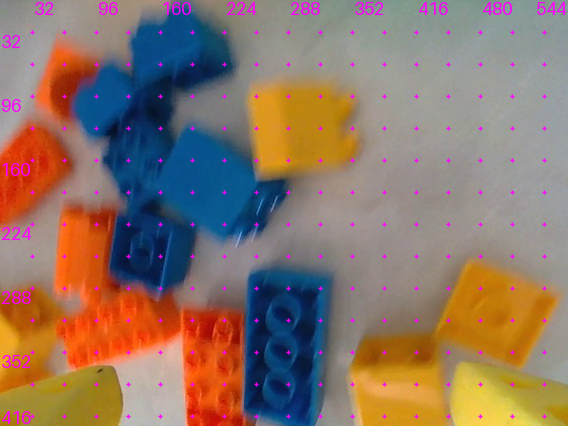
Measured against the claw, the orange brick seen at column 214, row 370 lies left.
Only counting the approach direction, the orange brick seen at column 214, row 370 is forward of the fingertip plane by 6.3cm.
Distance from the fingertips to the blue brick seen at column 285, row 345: 7.3cm.
